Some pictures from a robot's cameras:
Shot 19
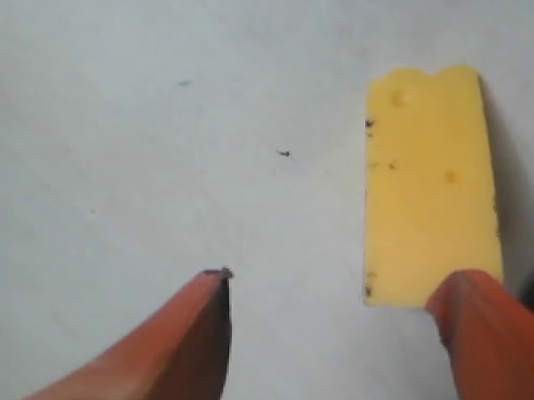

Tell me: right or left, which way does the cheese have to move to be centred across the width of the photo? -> left
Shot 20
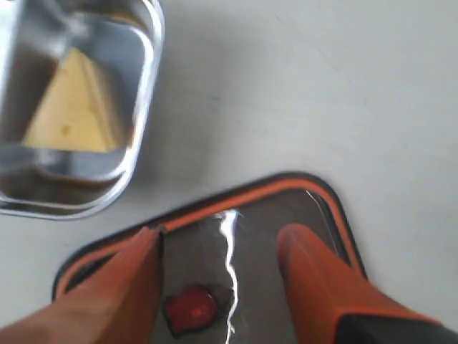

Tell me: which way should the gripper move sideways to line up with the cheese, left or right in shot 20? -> left
